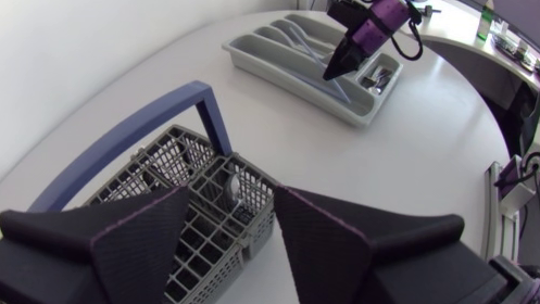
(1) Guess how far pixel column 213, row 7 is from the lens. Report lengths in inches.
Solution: Roughly 29.5 inches from the viewpoint.
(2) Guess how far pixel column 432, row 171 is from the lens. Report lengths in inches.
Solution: Roughly 14.6 inches from the viewpoint.
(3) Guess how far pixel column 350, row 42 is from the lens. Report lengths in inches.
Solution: Roughly 13.4 inches from the viewpoint.
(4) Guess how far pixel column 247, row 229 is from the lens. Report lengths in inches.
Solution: Roughly 7.6 inches from the viewpoint.
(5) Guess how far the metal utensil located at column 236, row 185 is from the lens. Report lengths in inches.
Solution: Roughly 9.1 inches from the viewpoint.
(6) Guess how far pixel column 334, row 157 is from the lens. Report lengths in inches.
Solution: Roughly 15.4 inches from the viewpoint.
